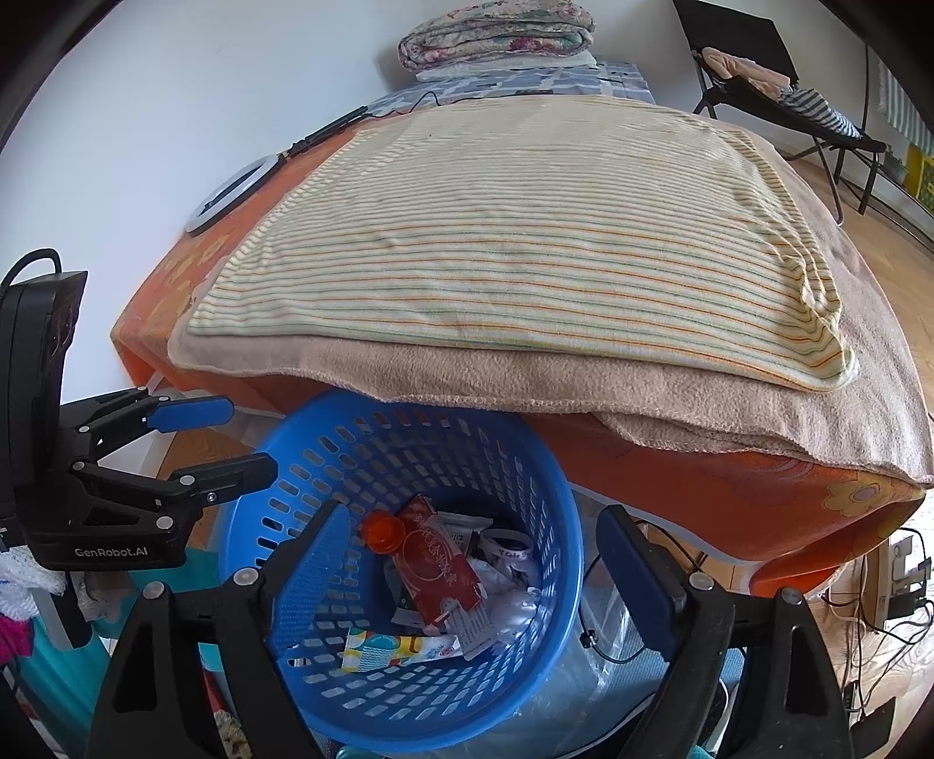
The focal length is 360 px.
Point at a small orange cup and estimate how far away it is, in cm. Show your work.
Pixel: (383, 531)
Edges: (362, 520), (402, 545)
Apparent size = √((402 - 362)² + (545 - 520)²) = 47 px
Physical size ≈ 5.1 cm
Distance = focal length × physical size / apparent size = 360 × 5.1 / 47 = 39.1 cm
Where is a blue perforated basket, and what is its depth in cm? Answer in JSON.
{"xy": [327, 432], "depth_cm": 27.8}
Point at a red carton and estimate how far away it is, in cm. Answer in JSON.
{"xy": [434, 569], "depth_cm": 33.6}
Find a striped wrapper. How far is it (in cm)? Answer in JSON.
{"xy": [397, 645], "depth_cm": 24.9}
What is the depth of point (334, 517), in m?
0.096
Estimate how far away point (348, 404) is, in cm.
26.4
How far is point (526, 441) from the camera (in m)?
0.205
